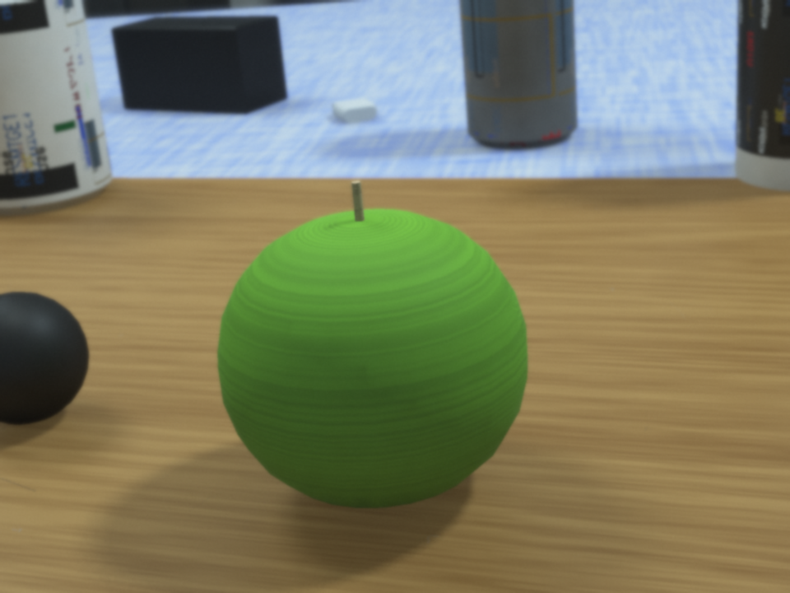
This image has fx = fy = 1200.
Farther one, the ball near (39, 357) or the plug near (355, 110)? the plug
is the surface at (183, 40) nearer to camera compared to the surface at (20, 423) no
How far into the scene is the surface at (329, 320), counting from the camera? 28.4 cm
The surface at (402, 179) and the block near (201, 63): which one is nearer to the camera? the surface at (402, 179)
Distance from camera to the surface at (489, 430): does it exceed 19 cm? yes
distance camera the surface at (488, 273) 30.3 cm
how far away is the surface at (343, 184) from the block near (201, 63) 25.2 cm
